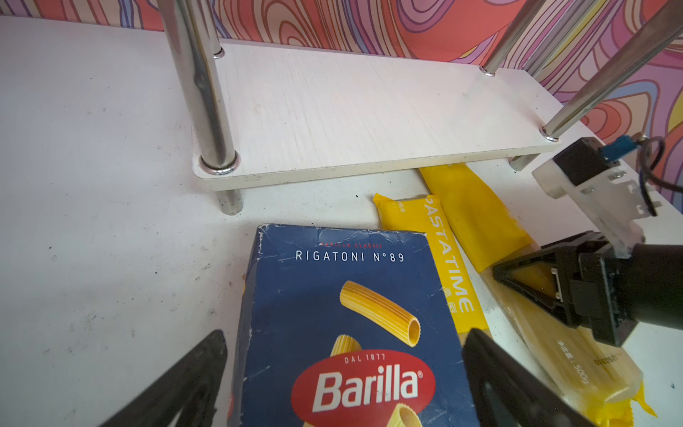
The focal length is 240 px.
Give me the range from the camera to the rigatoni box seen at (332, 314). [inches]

6.2 in

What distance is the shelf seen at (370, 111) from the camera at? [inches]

11.4 in

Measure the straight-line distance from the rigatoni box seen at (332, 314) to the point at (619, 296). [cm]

22.0 cm

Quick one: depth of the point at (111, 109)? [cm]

28.2 cm

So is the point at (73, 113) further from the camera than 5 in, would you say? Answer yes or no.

yes

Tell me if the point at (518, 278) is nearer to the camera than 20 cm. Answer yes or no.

no

